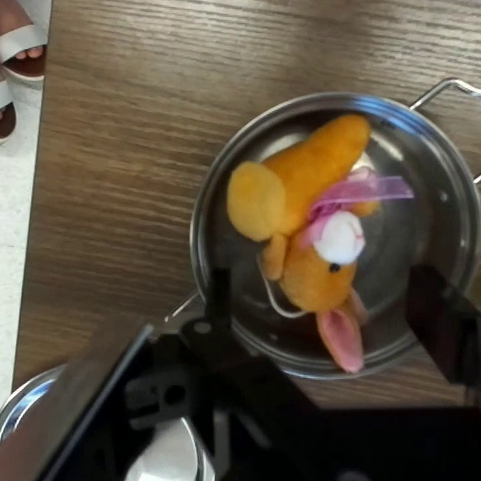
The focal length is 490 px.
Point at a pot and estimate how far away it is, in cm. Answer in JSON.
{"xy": [425, 229], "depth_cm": 20.4}
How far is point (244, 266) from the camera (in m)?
0.205
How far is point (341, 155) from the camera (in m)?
0.170
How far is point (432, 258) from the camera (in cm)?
20.4
